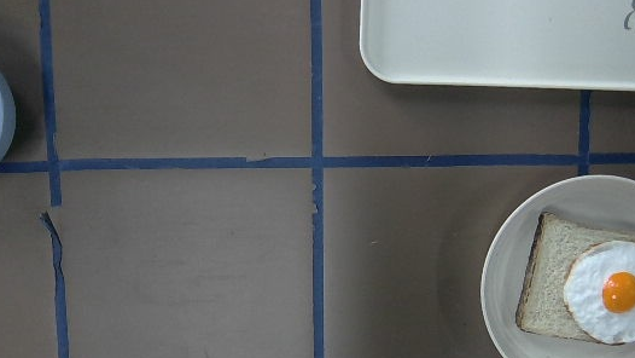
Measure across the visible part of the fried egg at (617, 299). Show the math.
Real size ≈ 9.2 cm
Edge pixels: (617, 241), (617, 342)
Apparent size = 342 − 241 = 101 px
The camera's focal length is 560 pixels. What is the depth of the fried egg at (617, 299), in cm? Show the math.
Distance = focal length × real size ÷ apparent size = 560 × 9.2 ÷ 101 = 51.0 cm
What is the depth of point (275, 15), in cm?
49.7
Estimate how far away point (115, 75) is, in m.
0.503
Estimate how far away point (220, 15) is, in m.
0.497
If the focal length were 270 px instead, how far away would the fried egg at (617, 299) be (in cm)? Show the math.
Distance = focal length × real size ÷ apparent size = 270 × 9.2 ÷ 101 = 24.6 cm
